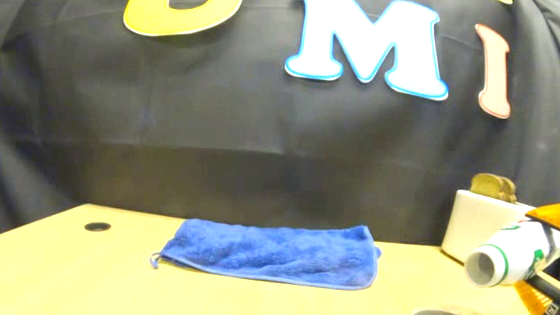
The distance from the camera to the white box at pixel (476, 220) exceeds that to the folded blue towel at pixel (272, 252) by 72 mm.
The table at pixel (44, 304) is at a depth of 194 mm.
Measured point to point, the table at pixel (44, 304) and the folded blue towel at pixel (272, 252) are 354 mm apart.
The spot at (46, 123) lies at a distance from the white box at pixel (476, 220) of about 1098 mm.
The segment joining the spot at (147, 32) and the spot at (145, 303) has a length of 654 mm.
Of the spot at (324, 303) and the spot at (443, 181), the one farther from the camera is the spot at (443, 181).
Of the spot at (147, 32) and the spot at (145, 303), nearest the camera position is the spot at (145, 303).
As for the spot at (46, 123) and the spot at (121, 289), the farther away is the spot at (46, 123).
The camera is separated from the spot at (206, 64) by 621 mm.
